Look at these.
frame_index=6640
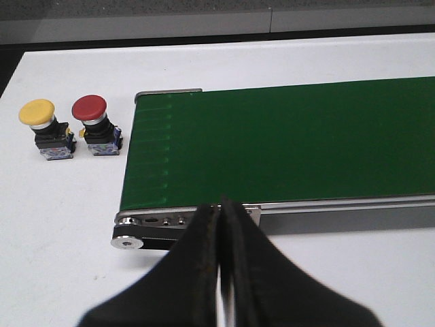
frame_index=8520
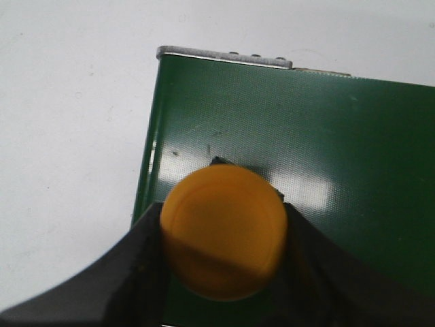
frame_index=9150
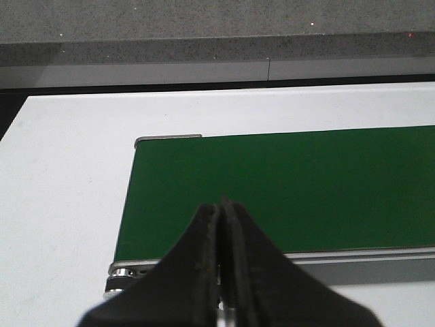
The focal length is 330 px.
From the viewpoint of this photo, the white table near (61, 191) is 43 cm away.
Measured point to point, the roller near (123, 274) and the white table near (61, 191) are 20 cm apart.
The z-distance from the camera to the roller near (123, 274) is 28 cm.
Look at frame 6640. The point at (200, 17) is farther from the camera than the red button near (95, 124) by 15 cm.
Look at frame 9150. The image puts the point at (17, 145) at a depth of 49 cm.
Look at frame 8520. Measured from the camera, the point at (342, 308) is 7 cm away.
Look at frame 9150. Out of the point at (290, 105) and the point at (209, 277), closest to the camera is the point at (209, 277).
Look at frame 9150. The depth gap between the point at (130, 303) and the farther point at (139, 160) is 31 cm.
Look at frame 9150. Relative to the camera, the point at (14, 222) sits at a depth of 40 cm.
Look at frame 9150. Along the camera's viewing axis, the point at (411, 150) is 37 cm out.
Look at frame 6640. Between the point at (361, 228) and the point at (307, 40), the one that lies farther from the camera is the point at (307, 40).
